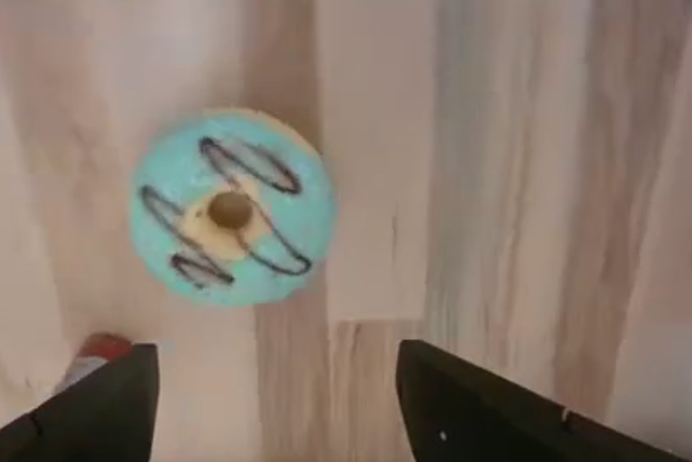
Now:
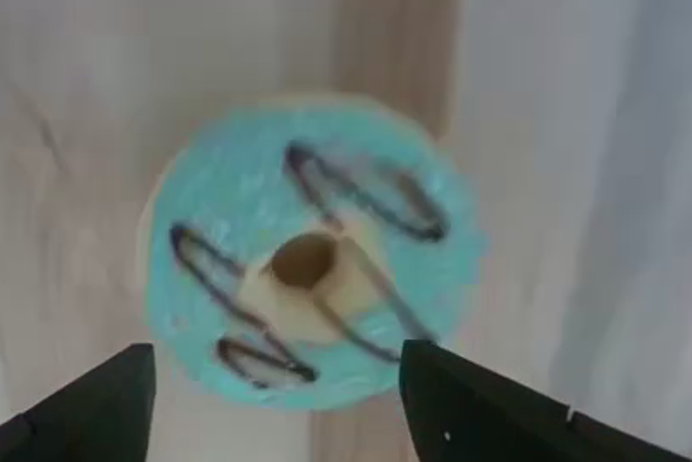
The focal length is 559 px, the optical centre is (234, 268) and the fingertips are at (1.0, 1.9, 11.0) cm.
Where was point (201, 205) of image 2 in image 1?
[156, 174]
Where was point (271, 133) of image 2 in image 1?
[193, 132]
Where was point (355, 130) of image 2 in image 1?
[241, 128]
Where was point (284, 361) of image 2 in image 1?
[213, 269]
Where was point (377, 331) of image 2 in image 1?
[271, 253]
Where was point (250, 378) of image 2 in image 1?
[192, 280]
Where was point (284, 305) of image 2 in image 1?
[212, 235]
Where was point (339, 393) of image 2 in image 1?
[249, 292]
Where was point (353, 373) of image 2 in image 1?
[256, 278]
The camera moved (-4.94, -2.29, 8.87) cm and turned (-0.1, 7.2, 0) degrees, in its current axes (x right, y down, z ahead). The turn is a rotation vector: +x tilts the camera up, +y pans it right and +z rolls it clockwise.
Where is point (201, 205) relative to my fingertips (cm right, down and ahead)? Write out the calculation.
Same point in image 1: (156, 174)
Lens distortion: small
Without the rotation = (156, 174) rotated by (0.1, -7.2, 0) degrees = (83, 171)
Shift in x = 83 - 201 = -118 px
Pixels from centre = 83 - 234 = -151 px
Depth = (focal length * move right - pixels from centre * move ahead) / shift = (559 * (-4.94) - (-151) * 8.87) / (-118) = (-2761.46 - (-1339.37)) / (-118) = -1422.09 / (-118) = 12.1 cm
Right of the camera = (x - centre x) * depth / focal length = (201 - 234) * 12.1 / 559 = -0.7 cm
Down from the camera = (y - centre y) * depth / focal length = (205 - 268) * 12.1 / 559 = -1.4 cm
Offset = (right, down, depth) - fingertips = (-0.7, -1.4, 12.1) - (1.0, 1.9, 11.0) = (-1.7, -3.3, 1.1) cm
If I closed now, would that point be between the fingertips? no
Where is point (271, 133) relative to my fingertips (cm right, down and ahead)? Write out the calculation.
Same point in image 1: (193, 132)
Lens distortion: small
Without the rotation = (193, 132) rotated by (0.1, -7.2, 0) degrees = (121, 129)
Shift in x = 121 - 271 = -150 px
Pixels from centre = 121 - 234 = -113 px
Depth = (focal length * move right - pixels from centre * move ahead) / shift = (559 * (-4.94) - (-113) * 8.87) / (-150) = (-2761.46 - (-1002.31)) / (-150) = -1759.15 / (-150) = 11.7 cm
Right of the camera = (x - centre x) * depth / focal length = (271 - 234) * 11.7 / 559 = 0.8 cm
Down from the camera = (y - centre y) * depth / focal length = (133 - 268) * 11.7 / 559 = -2.8 cm
Offset = (right, down, depth) - fingertips = (0.8, -2.8, 11.7) - (1.0, 1.9, 11.0) = (-0.2, -4.7, 0.7) cm
If I closed now, would that point be between the fingertips? no
